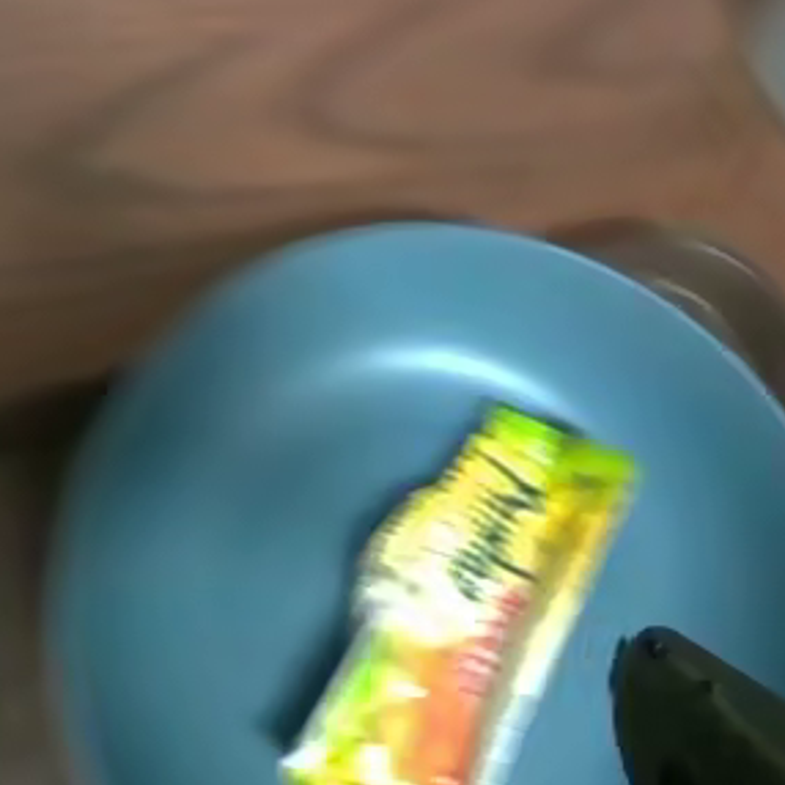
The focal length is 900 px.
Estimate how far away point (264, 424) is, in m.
0.259
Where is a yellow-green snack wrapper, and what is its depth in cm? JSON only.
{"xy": [487, 553], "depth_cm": 24.6}
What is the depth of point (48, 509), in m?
0.255
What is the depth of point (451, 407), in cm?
27.0
